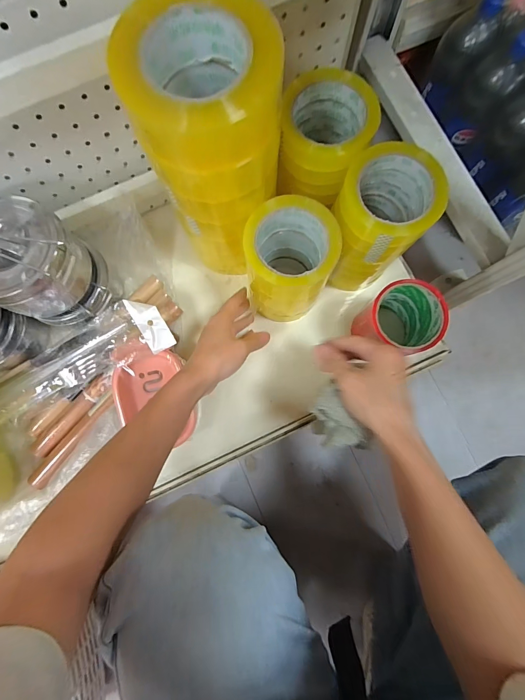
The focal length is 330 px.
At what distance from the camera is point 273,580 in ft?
0.93

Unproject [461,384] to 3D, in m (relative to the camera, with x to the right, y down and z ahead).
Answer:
(0.389, 0.067, 0.647)

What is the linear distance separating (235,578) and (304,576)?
1.443ft

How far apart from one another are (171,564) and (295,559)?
45.1 centimetres

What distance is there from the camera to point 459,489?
381mm

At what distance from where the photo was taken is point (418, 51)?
2.117 feet

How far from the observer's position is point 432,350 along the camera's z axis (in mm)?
506

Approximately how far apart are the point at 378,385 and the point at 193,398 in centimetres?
19.3

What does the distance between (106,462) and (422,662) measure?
1.259 ft

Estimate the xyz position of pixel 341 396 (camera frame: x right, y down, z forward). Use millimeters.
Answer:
(82, 49, 345)

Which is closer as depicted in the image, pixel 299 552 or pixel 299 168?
pixel 299 168

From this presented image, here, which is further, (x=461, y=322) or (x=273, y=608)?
(x=461, y=322)

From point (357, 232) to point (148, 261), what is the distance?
0.31 metres

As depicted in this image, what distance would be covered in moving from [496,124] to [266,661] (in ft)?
2.44

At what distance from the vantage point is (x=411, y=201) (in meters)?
0.38

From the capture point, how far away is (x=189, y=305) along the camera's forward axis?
52.4 cm

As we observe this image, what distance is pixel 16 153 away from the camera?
1.181 feet

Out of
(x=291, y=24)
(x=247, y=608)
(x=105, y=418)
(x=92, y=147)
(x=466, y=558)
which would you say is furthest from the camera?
(x=105, y=418)

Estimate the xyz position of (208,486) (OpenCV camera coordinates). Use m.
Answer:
(-0.100, 0.255, 0.620)

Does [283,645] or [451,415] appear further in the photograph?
[451,415]

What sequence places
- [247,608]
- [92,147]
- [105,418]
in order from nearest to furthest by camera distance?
[247,608] → [92,147] → [105,418]

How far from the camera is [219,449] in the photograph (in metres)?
0.49

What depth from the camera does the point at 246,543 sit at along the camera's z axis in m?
0.27
